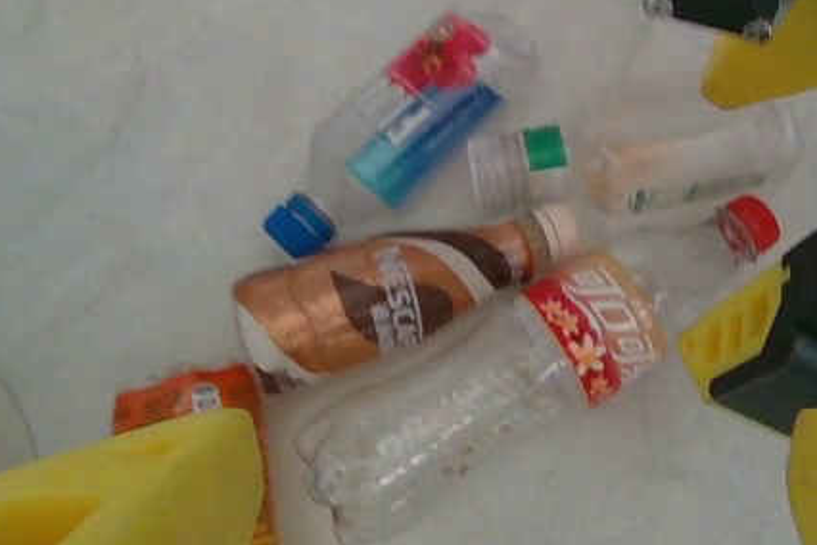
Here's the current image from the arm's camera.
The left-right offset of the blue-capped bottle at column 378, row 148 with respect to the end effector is 3 inches to the left.
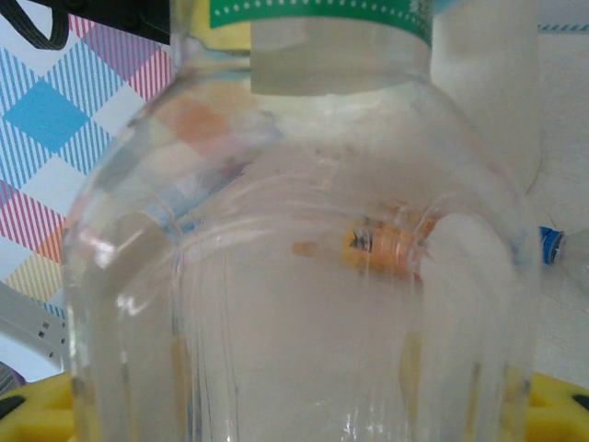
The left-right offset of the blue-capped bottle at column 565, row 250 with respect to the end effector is 10 inches to the right.
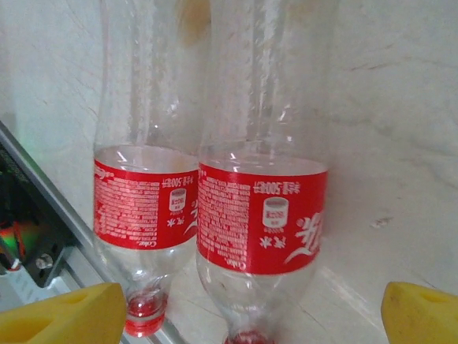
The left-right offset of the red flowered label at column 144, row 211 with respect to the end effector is 2 inches to the left.
